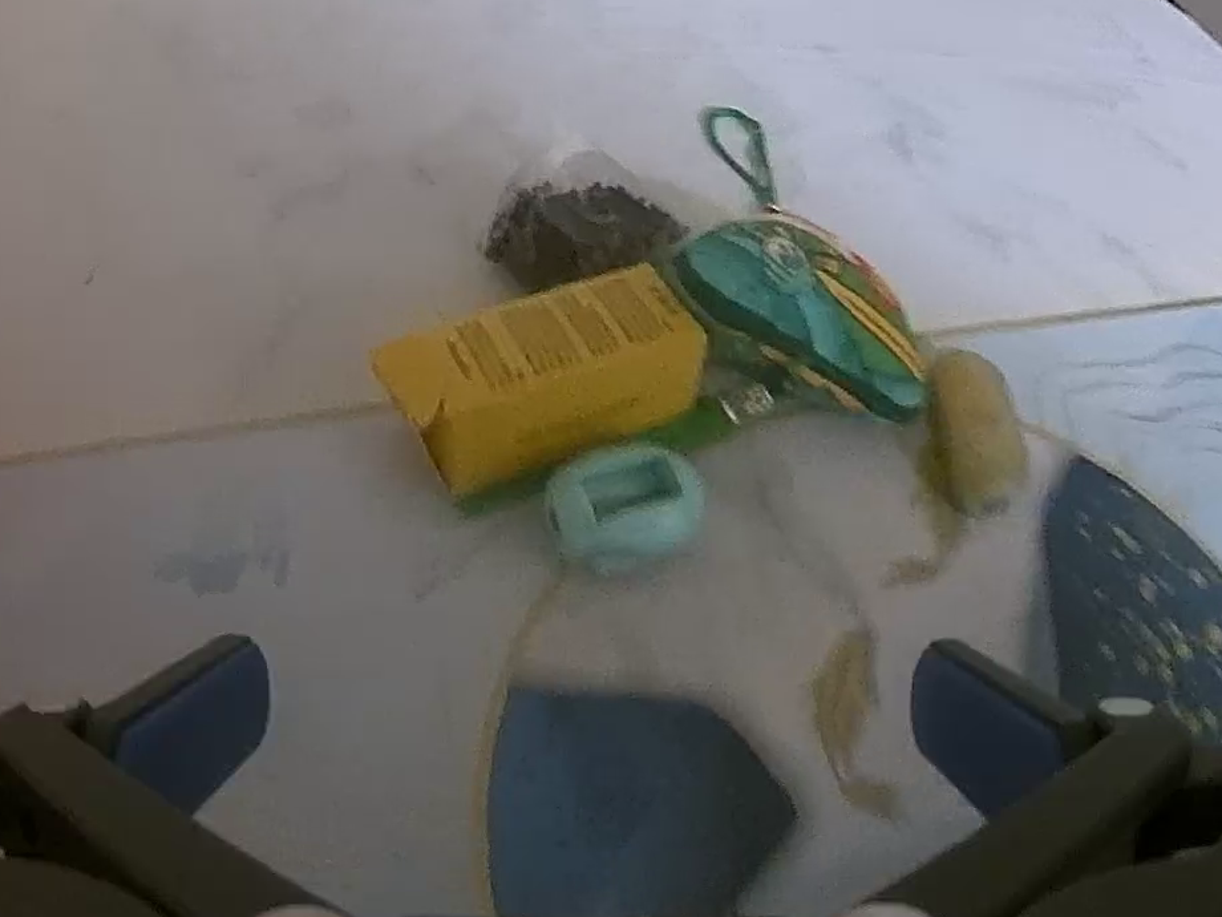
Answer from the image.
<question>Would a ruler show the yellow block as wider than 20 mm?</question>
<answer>Yes</answer>
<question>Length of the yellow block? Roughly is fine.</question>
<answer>Around 74 mm</answer>
